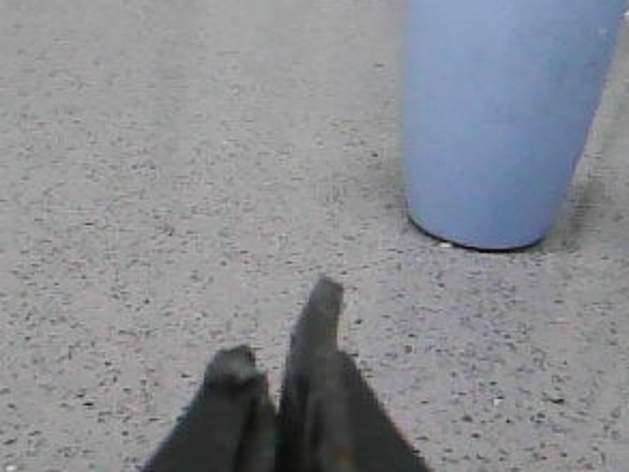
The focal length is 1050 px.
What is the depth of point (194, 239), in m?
0.38
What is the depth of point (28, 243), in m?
0.36
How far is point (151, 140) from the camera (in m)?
0.47
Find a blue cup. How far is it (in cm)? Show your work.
Pixel: (514, 13)
Edges: (401, 83), (600, 96)
Apparent size = √((600 − 401)² + (96 − 83)²) = 199 px
True size ≈ 6.9 cm
Depth = focal length × true size ÷ apparent size = 1050 × 6.9 ÷ 199 = 36.4 cm
